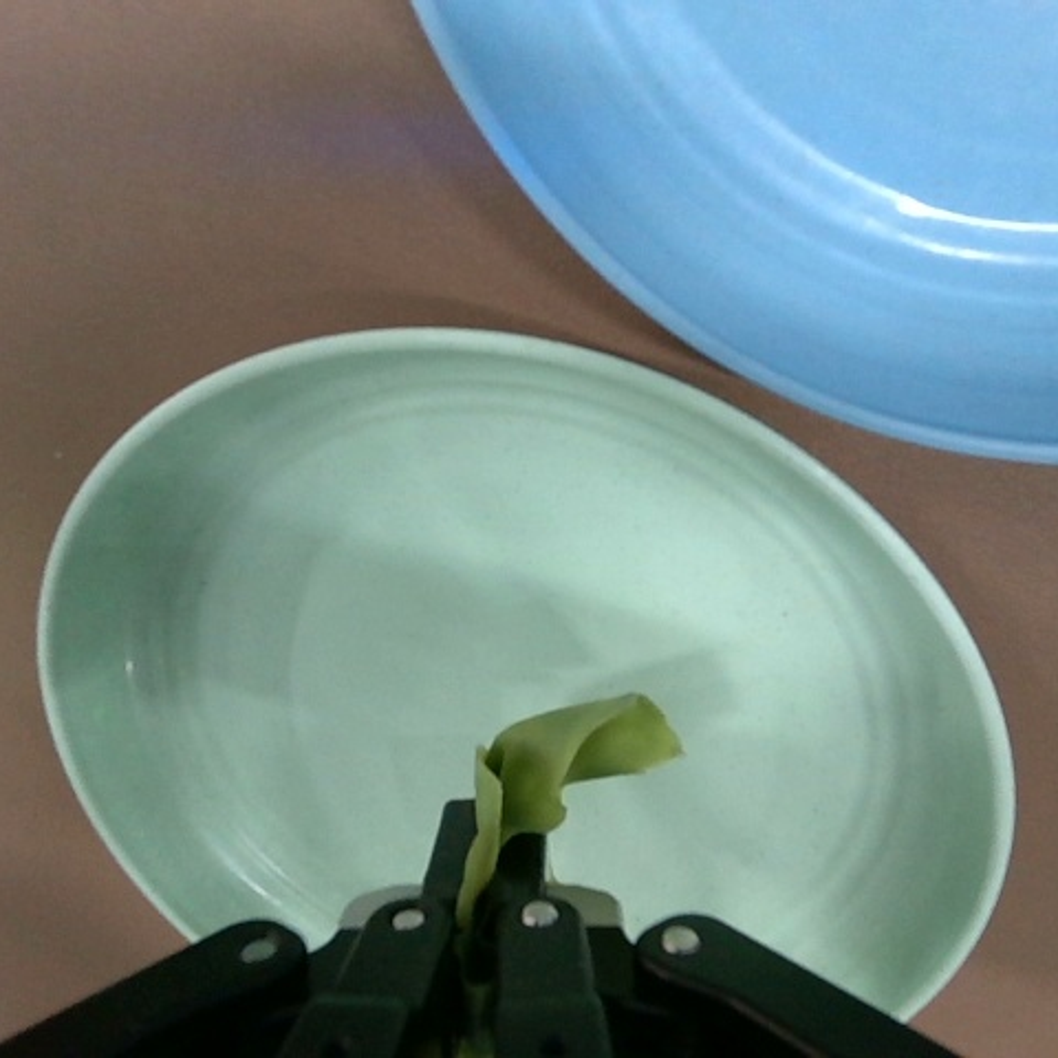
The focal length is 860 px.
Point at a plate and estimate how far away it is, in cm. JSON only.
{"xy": [382, 545], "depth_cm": 17.5}
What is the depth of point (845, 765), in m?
0.170
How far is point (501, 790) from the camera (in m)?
0.141
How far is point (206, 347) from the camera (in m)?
0.170
